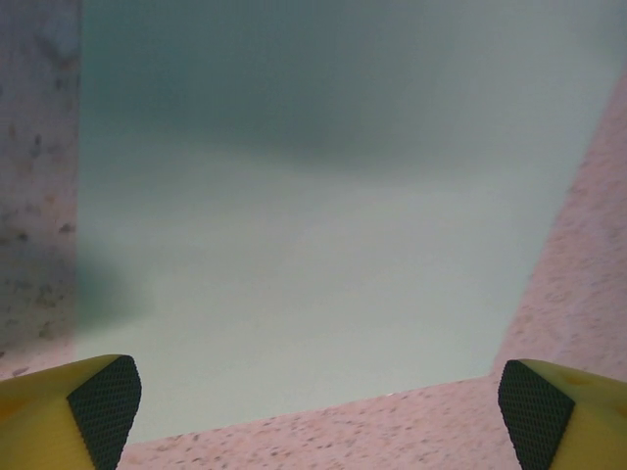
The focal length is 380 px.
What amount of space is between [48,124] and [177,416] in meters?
0.097

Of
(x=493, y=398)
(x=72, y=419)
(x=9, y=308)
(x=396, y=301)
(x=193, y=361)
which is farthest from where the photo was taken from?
(x=493, y=398)

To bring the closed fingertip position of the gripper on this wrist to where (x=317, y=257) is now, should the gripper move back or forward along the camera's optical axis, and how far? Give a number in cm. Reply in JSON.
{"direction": "forward", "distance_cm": 3.3}

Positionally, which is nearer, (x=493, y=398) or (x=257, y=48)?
(x=257, y=48)

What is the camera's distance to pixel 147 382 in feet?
0.382

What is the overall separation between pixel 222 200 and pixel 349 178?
40 millimetres

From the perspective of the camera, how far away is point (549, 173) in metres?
0.161

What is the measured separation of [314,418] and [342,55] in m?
0.136

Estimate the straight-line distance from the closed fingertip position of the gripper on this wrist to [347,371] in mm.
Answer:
66

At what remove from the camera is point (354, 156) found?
0.117m

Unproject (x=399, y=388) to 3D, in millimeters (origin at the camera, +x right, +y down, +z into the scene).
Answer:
(39, 71, 175)

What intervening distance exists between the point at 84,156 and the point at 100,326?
4.7 cm

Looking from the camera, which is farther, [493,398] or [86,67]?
[493,398]

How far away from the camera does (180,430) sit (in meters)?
0.129

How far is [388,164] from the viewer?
12.4cm

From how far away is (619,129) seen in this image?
0.171m

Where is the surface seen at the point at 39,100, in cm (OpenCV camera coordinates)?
(-5.7, -2.8, 7.9)

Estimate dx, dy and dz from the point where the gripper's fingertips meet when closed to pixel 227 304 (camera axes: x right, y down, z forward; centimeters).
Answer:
(-2.8, -1.3, 2.5)

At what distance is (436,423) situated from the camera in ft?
0.662

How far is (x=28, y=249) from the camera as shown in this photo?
8.9 cm

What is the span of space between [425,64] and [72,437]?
0.128 metres

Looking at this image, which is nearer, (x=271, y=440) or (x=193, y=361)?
(x=193, y=361)

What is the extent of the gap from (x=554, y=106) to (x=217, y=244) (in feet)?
0.450

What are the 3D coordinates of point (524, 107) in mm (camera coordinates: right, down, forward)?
(78, -47, 140)

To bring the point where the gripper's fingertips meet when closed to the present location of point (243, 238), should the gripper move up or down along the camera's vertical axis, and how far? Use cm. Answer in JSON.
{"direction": "up", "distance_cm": 3.3}

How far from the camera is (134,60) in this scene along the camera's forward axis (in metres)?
0.084

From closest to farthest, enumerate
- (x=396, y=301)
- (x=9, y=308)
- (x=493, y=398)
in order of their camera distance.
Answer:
(x=9, y=308) → (x=396, y=301) → (x=493, y=398)
